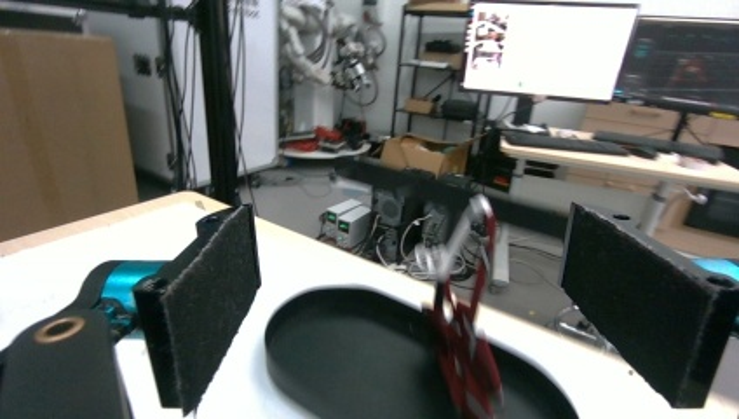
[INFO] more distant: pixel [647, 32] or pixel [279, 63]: Pixel [279, 63]
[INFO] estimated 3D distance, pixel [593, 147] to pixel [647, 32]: 0.51 m
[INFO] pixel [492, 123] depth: 2.72 m
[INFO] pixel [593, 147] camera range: 1.37 m
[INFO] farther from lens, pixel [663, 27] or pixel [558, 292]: Pixel [558, 292]
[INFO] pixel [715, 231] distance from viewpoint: 2.06 m
